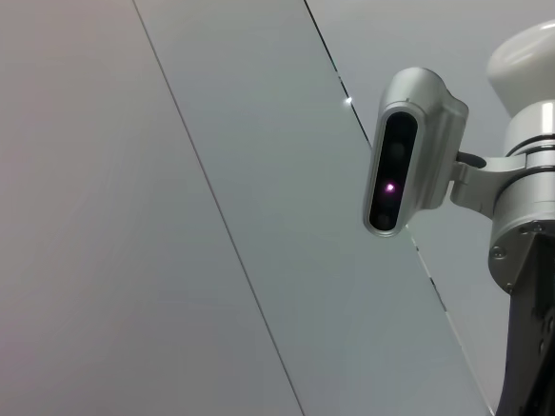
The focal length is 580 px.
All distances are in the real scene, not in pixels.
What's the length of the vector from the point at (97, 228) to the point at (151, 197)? ~78 mm
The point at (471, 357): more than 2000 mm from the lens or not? Nope
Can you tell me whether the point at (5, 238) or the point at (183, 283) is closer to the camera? The point at (5, 238)
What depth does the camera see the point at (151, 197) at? ~612 mm
